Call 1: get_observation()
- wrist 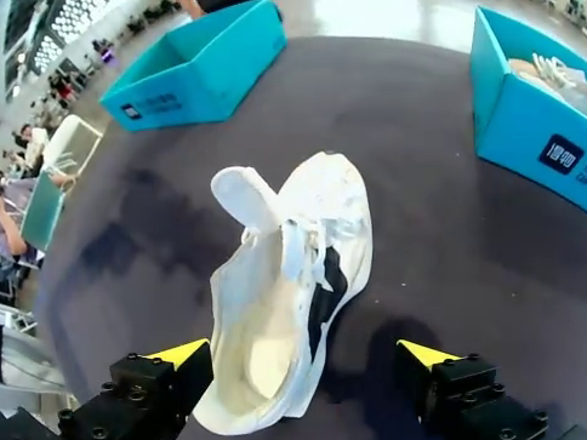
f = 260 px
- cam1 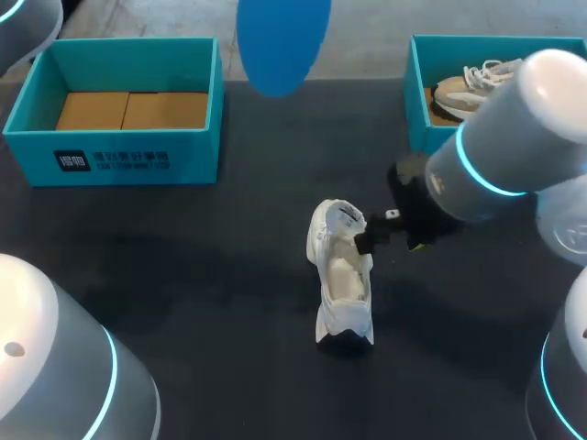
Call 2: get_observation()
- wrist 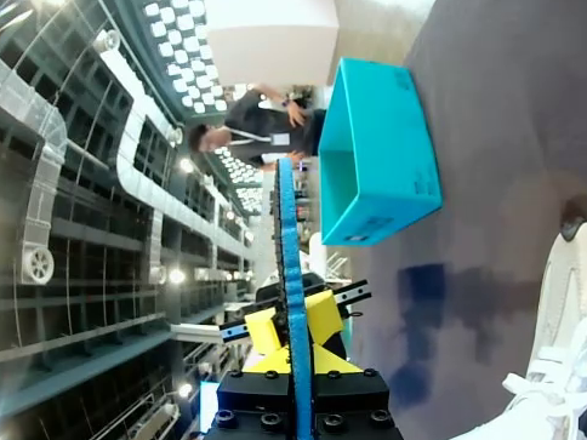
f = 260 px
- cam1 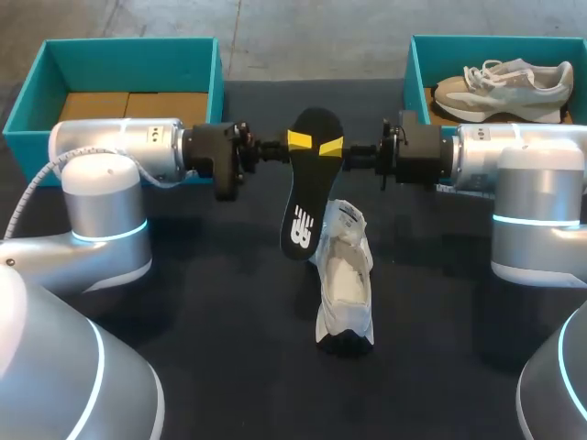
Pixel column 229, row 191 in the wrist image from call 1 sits 14.6 centimetres from the camera.
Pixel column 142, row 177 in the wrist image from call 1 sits 44.7 centimetres from the camera.
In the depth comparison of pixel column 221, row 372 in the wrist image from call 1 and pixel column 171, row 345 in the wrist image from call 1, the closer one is pixel column 221, row 372 in the wrist image from call 1.
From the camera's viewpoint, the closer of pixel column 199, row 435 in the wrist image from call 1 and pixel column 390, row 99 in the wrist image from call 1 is pixel column 199, row 435 in the wrist image from call 1.
